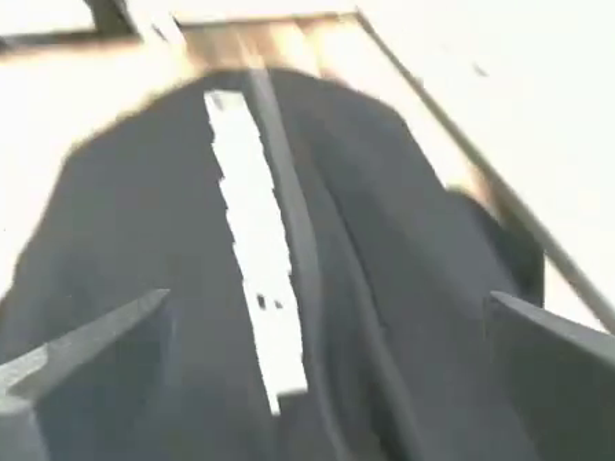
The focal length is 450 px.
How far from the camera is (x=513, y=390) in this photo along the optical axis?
92 millimetres

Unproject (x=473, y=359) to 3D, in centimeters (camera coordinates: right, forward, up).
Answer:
(10.6, 28.5, -8.2)

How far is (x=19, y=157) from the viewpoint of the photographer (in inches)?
18.39

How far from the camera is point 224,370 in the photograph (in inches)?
10.27

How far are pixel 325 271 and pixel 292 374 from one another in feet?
0.244

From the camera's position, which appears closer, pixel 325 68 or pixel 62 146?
pixel 62 146

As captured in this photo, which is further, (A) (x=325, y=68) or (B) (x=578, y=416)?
(A) (x=325, y=68)

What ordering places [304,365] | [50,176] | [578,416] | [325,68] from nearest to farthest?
[578,416], [304,365], [50,176], [325,68]

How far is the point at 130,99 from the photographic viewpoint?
21.40 inches

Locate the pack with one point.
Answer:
(263, 264)

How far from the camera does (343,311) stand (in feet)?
0.952

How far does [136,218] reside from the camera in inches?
12.45

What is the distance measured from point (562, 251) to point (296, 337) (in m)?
0.314

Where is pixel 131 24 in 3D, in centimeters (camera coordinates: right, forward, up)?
(-24.0, 59.8, 28.0)

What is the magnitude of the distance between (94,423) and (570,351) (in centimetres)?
8.1

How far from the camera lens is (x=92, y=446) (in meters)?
0.068

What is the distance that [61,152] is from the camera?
478 mm
